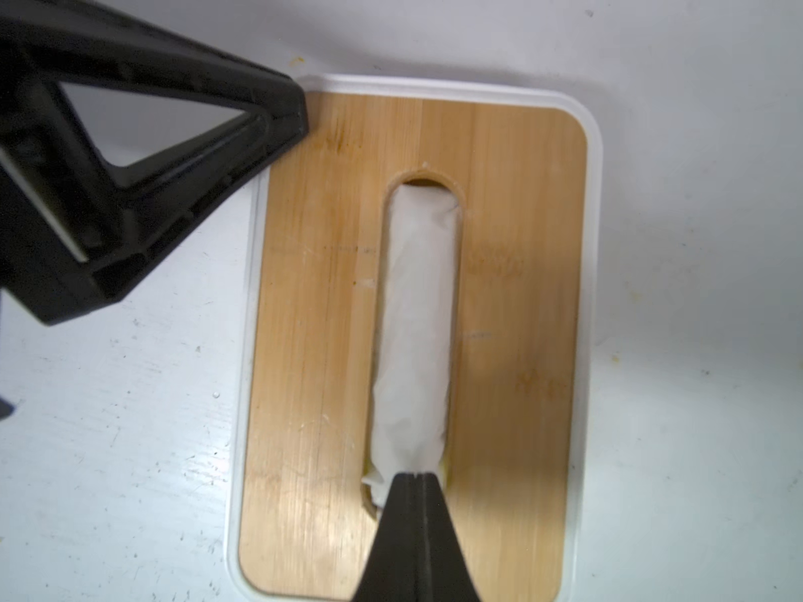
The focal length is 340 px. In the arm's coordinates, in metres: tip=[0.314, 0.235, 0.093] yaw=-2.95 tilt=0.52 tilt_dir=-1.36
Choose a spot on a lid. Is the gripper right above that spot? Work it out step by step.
Lid: at (513, 312)
Going straight down, the gripper lands at: (413, 458)
Offset right in the image ≈ 0.036 m
Offset up in the image ≈ 0.048 m
Image right, in the arm's axes = (cos(yaw), sin(yaw)) = (cos(-2.95), sin(-2.95)) = (-0.982, -0.190)
Image up, in the arm's axes = (-sin(yaw), cos(yaw)) = (0.190, -0.982)
Move = offset right × image right + offset up × image up = 0.036 × (-0.982, -0.190) + 0.048 × (0.190, -0.982) = (-0.026, -0.054) m
Target = tip + move = (0.314, 0.235) + (-0.026, -0.054) = (0.288, 0.181) m
Distance to move = √((-0.026)² + (-0.054)²) = 0.060 m
Lined up (within 0.02 m)? 0.060 ≥ 0.02, so no
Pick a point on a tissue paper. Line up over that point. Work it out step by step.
Tissue paper: at (416, 312)
Going straight down, the gripper lands at: (413, 458)
Offset right in the image ≈ 0.001 m
Offset up in the image ≈ 0.048 m
Image right, in the arm's axes = (cos(yaw), sin(yaw)) = (cos(-2.95), sin(-2.95)) = (-0.982, -0.190)
Image up, in the arm's axes = (-sin(yaw), cos(yaw)) = (0.190, -0.982)
Move = offset right × image right + offset up × image up = 0.001 × (-0.982, -0.190) + 0.048 × (0.190, -0.982) = (0.008, -0.047) m
Target = tip + move = (0.314, 0.235) + (0.008, -0.047) = (0.322, 0.188) m
Distance to move = √(0.008² + (-0.047)²) = 0.048 m
Lined up already (within 0.02 m)? 0.048 ≥ 0.02, so no
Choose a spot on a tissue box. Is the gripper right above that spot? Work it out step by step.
Tissue box: at (592, 208)
Going straight down, the gripper lands at: (413, 458)
Offset right in the image ≈ 0.064 m
Offset up in the image ≈ 0.083 m
Image right, in the arm's axes = (cos(yaw), sin(yaw)) = (cos(-2.95), sin(-2.95)) = (-0.982, -0.190)
Image up, in the arm's axes = (-sin(yaw), cos(yaw)) = (0.190, -0.982)
Move = offset right × image right + offset up × image up = 0.064 × (-0.982, -0.190) + 0.083 × (0.190, -0.982) = (-0.047, -0.094) m
Target = tip + move = (0.314, 0.235) + (-0.047, -0.094) = (0.267, 0.141) m
Distance to move = √((-0.047)² + (-0.094)²) = 0.105 m
Lined up (within 0.02 m)? 0.105 ≥ 0.02, so no
